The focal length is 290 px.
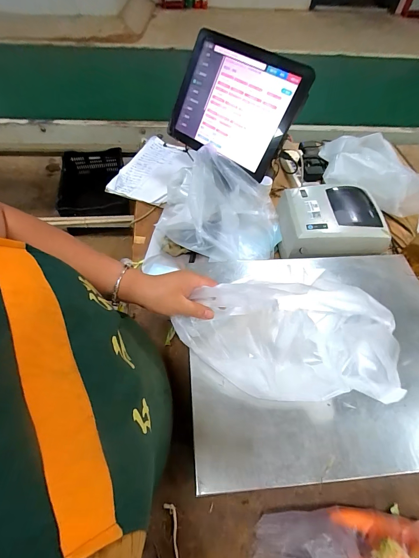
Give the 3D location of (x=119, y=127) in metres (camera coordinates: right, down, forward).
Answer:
(-0.343, -0.575, 1.084)

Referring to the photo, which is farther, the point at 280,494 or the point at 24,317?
the point at 280,494

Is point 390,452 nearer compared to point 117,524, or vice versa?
point 117,524

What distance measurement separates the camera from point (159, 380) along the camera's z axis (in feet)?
1.45

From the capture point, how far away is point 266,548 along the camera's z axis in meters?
0.46

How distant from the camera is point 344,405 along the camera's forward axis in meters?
0.47

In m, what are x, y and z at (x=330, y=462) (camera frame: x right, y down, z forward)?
(0.175, 0.266, 0.422)

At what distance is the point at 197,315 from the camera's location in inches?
16.88

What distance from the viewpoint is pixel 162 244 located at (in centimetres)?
77.1

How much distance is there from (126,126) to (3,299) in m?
1.06

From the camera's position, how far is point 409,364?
511 millimetres

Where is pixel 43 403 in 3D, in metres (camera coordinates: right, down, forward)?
(-0.122, 0.091, 0.212)

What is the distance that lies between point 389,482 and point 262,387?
307 mm

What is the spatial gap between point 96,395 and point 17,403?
2.53 inches

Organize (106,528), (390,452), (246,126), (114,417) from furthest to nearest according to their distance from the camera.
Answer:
1. (246,126)
2. (390,452)
3. (114,417)
4. (106,528)

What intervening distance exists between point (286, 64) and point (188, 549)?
942 millimetres

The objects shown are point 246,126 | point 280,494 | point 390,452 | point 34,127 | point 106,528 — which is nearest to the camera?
point 106,528

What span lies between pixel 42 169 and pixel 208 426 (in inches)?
90.45

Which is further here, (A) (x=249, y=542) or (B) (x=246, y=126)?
(B) (x=246, y=126)

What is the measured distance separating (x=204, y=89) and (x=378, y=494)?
978mm

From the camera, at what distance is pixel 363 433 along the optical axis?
1.466 ft

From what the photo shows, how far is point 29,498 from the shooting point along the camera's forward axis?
0.18 metres

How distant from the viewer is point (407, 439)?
0.44 metres
